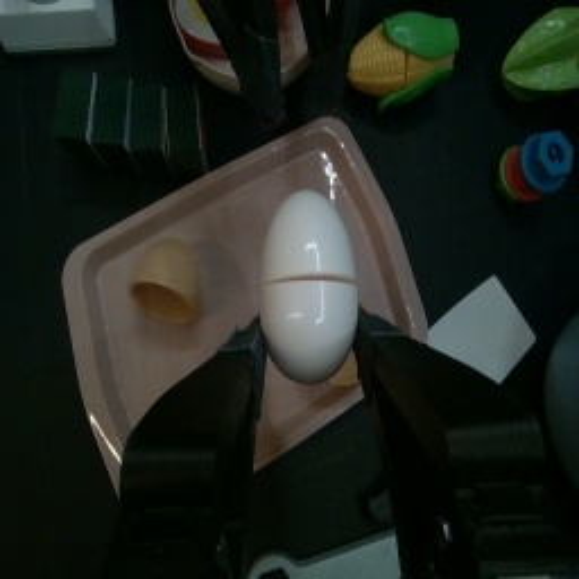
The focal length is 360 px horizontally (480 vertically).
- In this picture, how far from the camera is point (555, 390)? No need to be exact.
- approx. 23 cm
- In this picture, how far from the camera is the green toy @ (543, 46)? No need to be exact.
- approx. 25 cm
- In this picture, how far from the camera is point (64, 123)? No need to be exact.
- approx. 22 cm
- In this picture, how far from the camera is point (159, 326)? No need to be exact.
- approx. 24 cm
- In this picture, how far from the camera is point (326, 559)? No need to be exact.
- approx. 21 cm
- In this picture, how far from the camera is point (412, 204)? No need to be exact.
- approx. 27 cm
